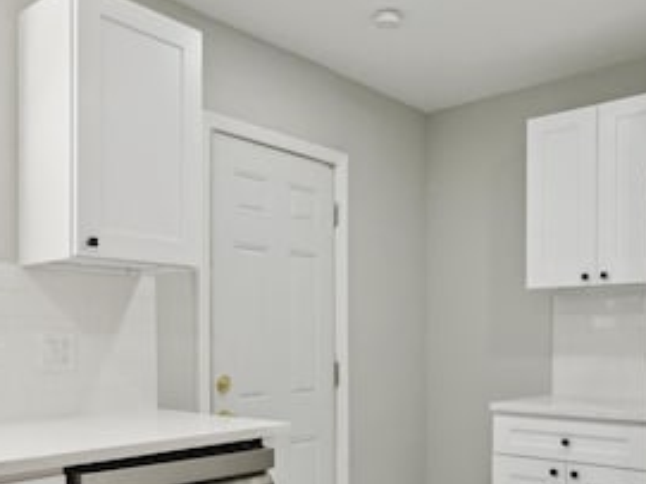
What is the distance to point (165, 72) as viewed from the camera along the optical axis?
8.24ft

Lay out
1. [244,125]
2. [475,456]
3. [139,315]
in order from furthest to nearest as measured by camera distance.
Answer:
1. [475,456]
2. [244,125]
3. [139,315]

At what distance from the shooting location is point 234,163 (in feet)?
10.7

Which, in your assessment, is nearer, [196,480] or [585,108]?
[196,480]

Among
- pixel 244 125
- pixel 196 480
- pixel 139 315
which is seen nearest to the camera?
pixel 196 480

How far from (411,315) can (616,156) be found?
1.44 metres

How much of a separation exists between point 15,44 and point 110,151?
538 mm

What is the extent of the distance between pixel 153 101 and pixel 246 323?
115 cm

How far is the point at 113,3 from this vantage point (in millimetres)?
2382

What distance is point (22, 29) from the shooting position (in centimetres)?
247

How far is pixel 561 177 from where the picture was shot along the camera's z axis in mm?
3571

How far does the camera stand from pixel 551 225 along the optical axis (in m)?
3.58

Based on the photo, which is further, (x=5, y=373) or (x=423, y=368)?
(x=423, y=368)

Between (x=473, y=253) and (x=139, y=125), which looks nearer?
(x=139, y=125)

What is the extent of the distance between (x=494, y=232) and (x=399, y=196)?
576 mm

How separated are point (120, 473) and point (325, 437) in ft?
6.35

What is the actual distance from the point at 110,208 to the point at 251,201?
42.8 inches

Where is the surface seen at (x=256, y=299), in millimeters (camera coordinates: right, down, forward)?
(-309, 271, 3284)

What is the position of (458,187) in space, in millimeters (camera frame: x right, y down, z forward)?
(784, -296, 4362)

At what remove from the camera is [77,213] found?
7.20ft

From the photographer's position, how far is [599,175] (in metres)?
3.45

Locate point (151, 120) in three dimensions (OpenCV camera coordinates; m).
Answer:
(-0.57, -0.39, 2.45)

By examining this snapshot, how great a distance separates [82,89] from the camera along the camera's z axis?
2255 millimetres
